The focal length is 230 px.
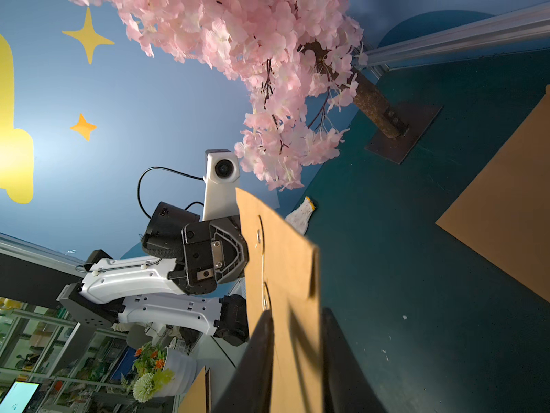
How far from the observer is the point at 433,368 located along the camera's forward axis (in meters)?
0.30

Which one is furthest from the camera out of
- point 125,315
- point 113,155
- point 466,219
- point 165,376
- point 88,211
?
point 165,376

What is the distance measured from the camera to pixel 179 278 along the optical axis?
0.42 metres

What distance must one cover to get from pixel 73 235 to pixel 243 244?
78.8 cm

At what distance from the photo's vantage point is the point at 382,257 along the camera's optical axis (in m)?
0.44

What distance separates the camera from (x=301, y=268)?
81 mm

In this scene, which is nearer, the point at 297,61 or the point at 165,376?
the point at 297,61

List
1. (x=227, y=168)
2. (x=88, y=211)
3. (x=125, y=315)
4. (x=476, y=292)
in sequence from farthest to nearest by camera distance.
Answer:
(x=88, y=211) → (x=125, y=315) → (x=476, y=292) → (x=227, y=168)

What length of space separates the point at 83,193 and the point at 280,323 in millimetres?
834

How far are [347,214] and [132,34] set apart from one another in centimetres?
51.2

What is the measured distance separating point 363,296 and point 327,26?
446 millimetres

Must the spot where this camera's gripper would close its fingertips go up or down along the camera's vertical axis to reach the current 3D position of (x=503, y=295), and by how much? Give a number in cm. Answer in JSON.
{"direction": "down", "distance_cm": 5.8}

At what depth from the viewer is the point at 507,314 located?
10.34 inches

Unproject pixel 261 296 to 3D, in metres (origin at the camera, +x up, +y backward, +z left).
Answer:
(-0.051, -0.148, 0.007)

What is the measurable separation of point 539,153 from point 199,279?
47.7 centimetres

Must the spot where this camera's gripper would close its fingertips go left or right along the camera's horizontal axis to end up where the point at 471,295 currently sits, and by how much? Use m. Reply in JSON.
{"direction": "right", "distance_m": 0.257}

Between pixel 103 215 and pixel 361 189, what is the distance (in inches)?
30.34

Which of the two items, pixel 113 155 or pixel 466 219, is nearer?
pixel 466 219

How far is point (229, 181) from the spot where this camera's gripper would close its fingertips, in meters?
0.20

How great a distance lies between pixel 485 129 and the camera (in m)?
0.37

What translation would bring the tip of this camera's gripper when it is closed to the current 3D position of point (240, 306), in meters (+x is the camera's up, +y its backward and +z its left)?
(-0.175, -0.473, 0.087)

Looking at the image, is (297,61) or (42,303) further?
(42,303)

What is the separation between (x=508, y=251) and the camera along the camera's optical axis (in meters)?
0.28

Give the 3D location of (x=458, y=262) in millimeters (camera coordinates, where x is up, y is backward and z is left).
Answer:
(-76, -327, -272)

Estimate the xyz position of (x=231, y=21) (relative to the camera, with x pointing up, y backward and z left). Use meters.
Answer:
(0.233, -0.306, 0.059)

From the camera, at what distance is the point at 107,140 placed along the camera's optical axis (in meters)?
0.68

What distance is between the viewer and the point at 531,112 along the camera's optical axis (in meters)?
0.32
